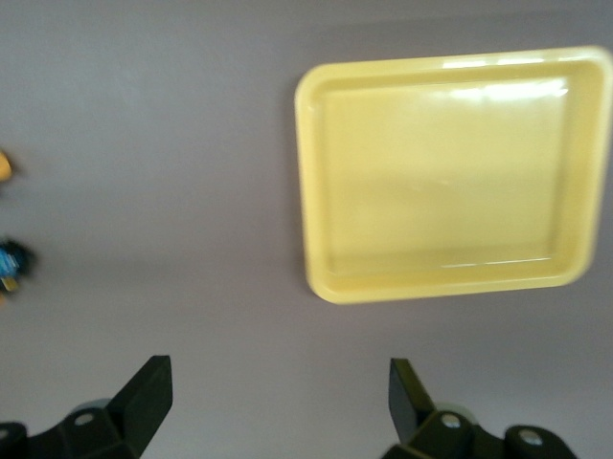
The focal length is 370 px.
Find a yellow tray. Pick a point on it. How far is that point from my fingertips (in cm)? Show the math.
Where the fingertips would meet: at (284, 365), depth: about 16.4 cm
Yellow tray: at (451, 171), depth: about 43.1 cm
Forward = object depth - fingertip depth = 43.1 - 16.4 = 26.7 cm
Right of the fingertips: about 17.7 cm
Down from the fingertips: about -12.9 cm
Total distance = sqrt(forward^2 + right^2 + down^2) = sqrt(26.7^2 + 17.7^2 + (-12.9)^2) = 34.5 cm
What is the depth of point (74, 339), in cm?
47.7
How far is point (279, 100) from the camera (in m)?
0.405
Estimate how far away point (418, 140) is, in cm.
42.0
